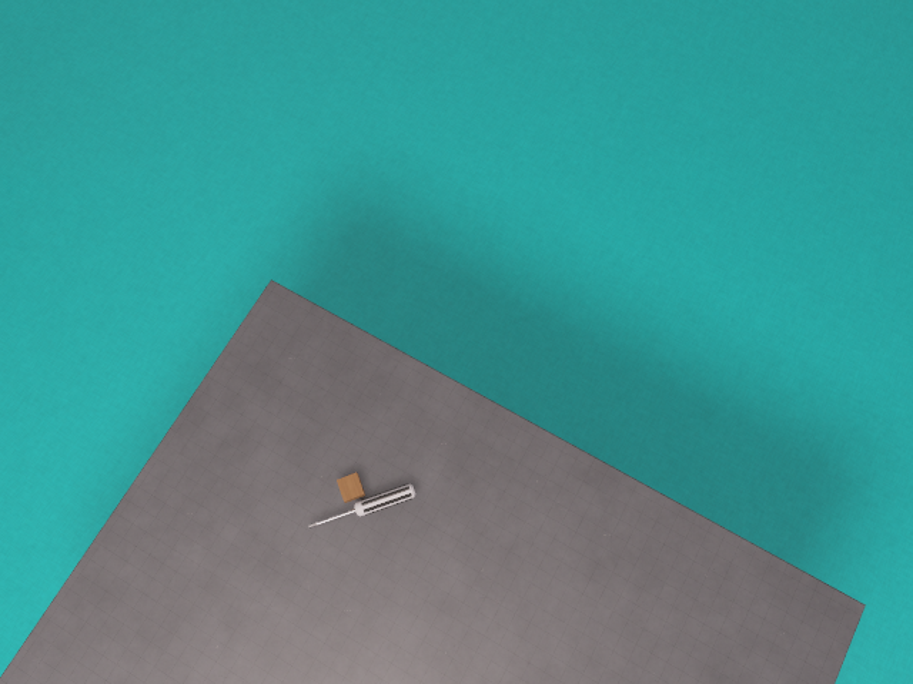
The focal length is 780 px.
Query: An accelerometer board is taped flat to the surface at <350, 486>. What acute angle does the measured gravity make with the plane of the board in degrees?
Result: 90 deg
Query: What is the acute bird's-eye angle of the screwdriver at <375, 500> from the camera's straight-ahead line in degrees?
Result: 72 deg
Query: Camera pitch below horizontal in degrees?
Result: 73 deg
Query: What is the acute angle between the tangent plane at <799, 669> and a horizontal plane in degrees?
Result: 0 deg
